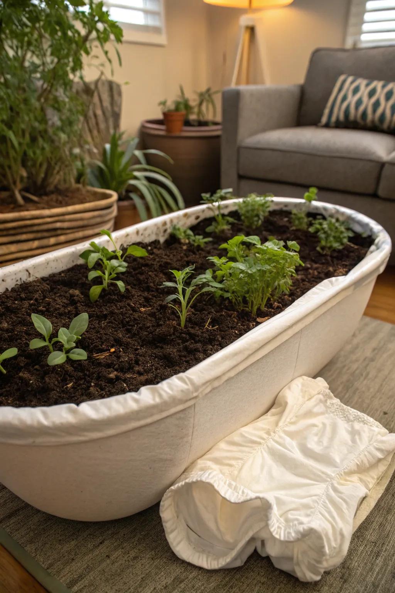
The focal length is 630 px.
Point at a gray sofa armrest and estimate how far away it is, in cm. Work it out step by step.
Location: (253, 120)
Edges: (221, 183), (293, 84)
Size in pixels = sqrt((293 - 221)^2 + (183 - 84)^2) = 122 px
Physical size: about 54.5 cm
Distance from the camera = focal length * physical size / size in pixels = 630 * 54.5 / 122 = 281.4 cm
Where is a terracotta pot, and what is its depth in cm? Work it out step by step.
Location: (186, 156)
Edges: (147, 119), (219, 187)
Size in pixels = sqrt((219 - 147)^2 + (187 - 119)^2) = 99 px
Physical size: about 48.5 cm
Distance from the camera = focal length * physical size / size in pixels = 630 * 48.5 / 99 = 308.6 cm
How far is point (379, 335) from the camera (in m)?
2.114
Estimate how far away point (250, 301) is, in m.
1.754
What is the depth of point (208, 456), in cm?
156.1
